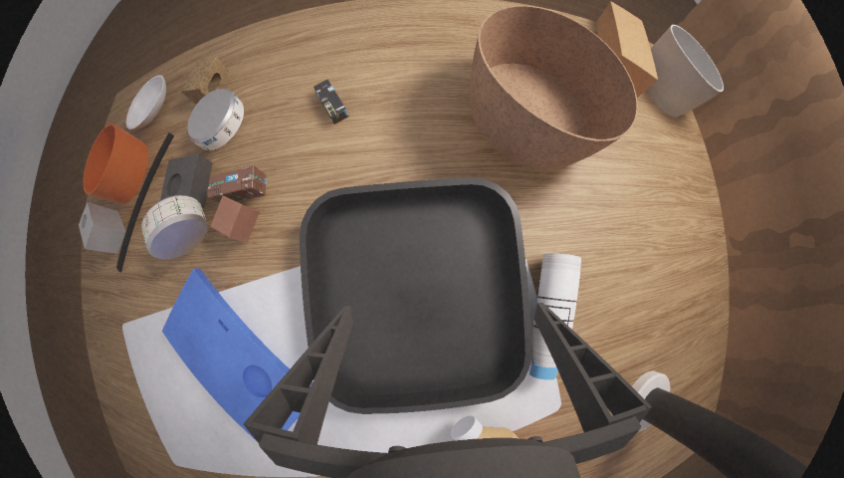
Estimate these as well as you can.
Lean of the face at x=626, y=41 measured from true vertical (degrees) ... 90°
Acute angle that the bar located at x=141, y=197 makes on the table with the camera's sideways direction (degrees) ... 65°
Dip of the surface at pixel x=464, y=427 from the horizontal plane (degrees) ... 89°
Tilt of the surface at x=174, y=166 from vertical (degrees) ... 90°
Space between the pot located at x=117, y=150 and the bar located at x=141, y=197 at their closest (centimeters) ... 1.6 cm
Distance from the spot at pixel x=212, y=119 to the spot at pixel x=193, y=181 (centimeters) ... 8.4 cm
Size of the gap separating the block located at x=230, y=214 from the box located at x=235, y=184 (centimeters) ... 0.5 cm
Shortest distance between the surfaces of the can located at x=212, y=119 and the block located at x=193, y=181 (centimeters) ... 1.7 cm
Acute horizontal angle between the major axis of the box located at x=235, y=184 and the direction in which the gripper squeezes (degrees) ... 6°
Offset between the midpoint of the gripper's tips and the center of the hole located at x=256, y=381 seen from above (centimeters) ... 21.9 cm
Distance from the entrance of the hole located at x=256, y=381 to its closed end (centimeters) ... 1.0 cm
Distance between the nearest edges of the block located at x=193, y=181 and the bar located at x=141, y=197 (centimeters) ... 6.8 cm
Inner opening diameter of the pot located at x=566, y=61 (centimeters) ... 18.1 cm
